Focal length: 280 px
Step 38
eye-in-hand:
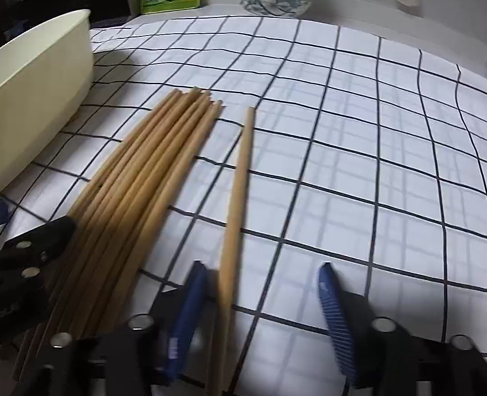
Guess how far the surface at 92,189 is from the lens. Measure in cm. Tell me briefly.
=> Roughly 15.5 cm from the viewpoint.
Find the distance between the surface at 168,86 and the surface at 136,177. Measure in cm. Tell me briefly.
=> Roughly 11.7 cm in a straight line.
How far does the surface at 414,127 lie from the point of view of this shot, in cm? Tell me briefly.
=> Roughly 19.1 cm.
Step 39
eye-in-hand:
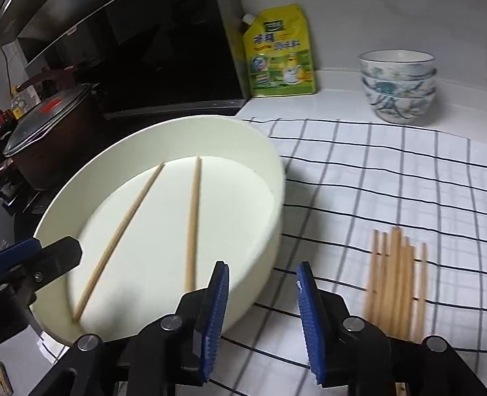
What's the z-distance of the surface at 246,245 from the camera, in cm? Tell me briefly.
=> Maybe 25.0 cm.
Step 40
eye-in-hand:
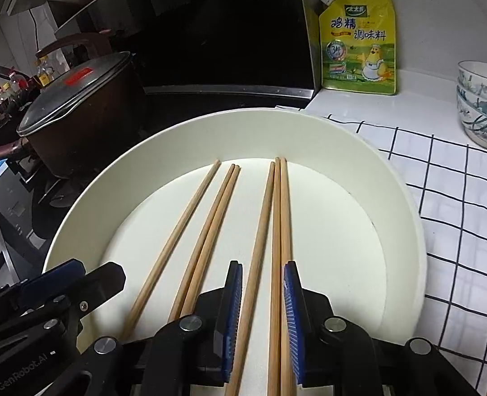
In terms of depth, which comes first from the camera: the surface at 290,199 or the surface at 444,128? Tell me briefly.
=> The surface at 290,199.
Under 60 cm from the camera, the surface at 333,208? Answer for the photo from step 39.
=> yes
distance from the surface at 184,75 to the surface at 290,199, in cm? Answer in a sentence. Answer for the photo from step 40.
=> It's about 44.4 cm.
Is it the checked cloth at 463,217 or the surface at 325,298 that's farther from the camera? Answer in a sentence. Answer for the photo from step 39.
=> I think the checked cloth at 463,217.
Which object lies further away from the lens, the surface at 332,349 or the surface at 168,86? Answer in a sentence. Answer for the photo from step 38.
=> The surface at 168,86 lies farther out.
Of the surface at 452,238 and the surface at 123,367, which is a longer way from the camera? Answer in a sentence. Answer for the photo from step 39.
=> I think the surface at 452,238.
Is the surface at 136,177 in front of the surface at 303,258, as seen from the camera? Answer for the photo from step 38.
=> no
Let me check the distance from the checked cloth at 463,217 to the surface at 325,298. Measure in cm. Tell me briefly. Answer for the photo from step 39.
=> Around 24.7 cm, point to point.
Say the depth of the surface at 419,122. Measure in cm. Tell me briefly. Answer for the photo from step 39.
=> 35.4 cm, roughly.
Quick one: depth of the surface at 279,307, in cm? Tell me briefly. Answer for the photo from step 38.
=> Roughly 11.7 cm.
